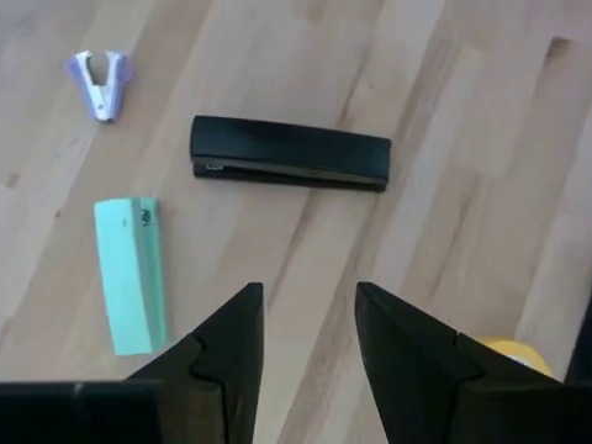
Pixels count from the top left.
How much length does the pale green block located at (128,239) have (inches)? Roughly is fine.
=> roughly 4 in
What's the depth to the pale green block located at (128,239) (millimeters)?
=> roughly 276 mm
